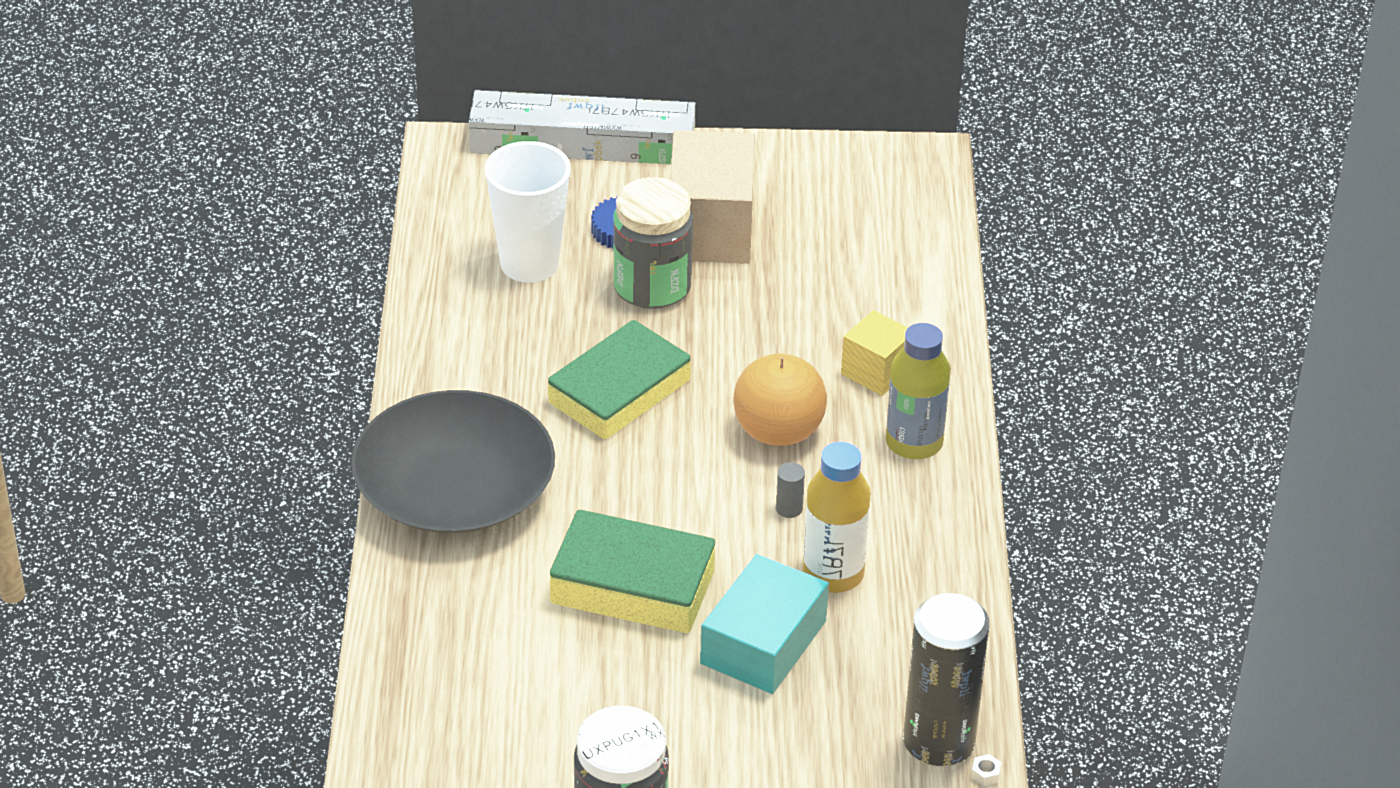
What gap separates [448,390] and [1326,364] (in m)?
0.878

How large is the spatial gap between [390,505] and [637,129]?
0.486 meters

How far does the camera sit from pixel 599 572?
7.867 ft

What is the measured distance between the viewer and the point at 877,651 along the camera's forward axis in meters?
2.392

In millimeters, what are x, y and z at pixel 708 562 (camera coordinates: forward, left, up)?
(2418, -6, -128)

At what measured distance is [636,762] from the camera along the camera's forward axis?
2155 millimetres

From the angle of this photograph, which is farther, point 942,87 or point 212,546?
point 212,546

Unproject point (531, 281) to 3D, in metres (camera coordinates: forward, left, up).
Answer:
(2.696, 0.143, 0.095)

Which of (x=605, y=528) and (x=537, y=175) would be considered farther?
(x=537, y=175)

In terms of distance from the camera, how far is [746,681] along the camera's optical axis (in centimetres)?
236.3

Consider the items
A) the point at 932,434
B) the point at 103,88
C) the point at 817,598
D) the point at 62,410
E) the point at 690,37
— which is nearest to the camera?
the point at 817,598

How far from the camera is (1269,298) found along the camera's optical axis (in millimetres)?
4091

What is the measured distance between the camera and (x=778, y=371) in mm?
2517

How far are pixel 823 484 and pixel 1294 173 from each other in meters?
2.065

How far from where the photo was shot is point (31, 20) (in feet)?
14.695

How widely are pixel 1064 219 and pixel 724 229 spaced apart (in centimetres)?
157.7

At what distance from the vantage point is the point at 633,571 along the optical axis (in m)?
2.399
